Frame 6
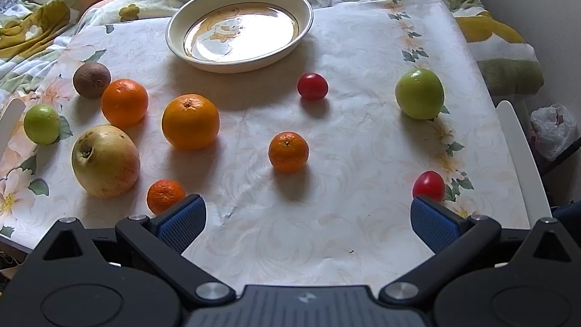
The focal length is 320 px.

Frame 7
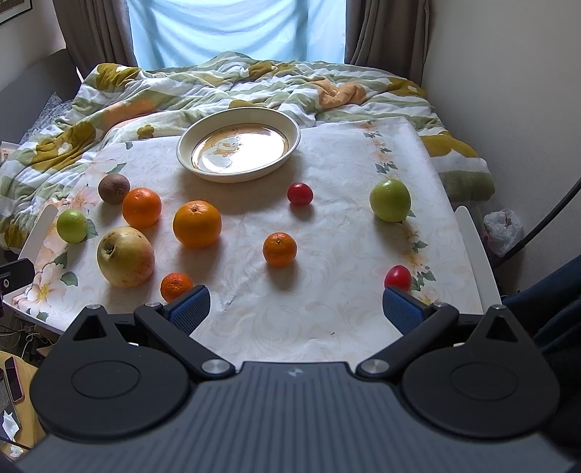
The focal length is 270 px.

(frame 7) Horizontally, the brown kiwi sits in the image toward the left.
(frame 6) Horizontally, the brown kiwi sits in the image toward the left.
